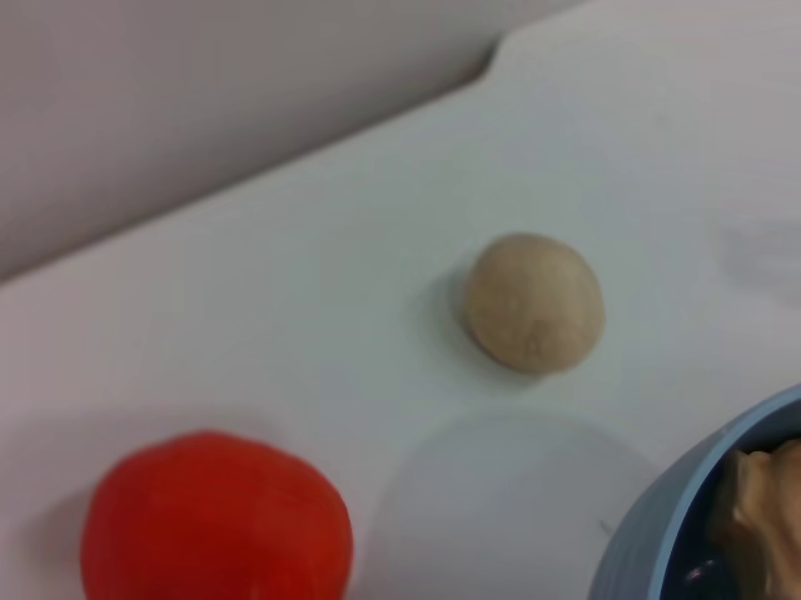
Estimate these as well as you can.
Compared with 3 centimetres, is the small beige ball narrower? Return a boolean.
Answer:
false
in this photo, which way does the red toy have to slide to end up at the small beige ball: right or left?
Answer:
right
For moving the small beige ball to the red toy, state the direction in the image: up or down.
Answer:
down
